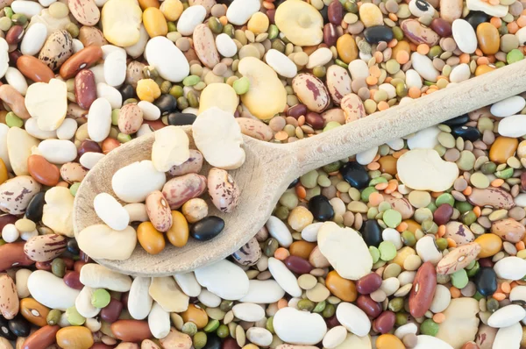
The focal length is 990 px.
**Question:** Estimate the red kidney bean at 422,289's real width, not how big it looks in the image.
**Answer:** 0.7 centimetres

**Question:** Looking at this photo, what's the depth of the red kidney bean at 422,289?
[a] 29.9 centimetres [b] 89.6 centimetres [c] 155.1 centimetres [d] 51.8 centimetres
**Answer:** a

